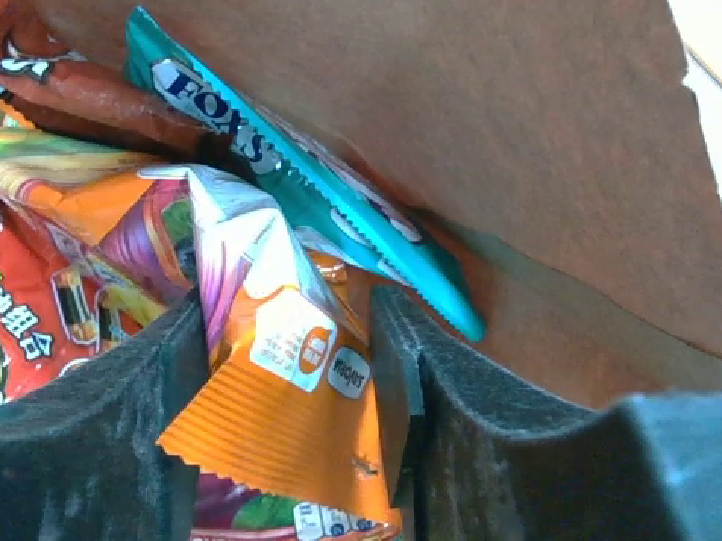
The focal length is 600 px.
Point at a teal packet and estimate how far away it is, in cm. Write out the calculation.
Location: (288, 181)
Edge pixels: (126, 30), (480, 338)
Size in pixels = √((480 − 126)² + (338 − 30)²) = 469 px
Real size ≈ 13.1 cm
Depth = focal length × real size ÷ size in pixels = 600 × 13.1 ÷ 469 = 16.8 cm
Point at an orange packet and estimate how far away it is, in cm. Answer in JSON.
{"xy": [288, 409], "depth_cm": 10.6}
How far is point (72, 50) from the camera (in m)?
0.181
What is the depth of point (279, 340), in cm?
10.8
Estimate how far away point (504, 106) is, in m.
0.119
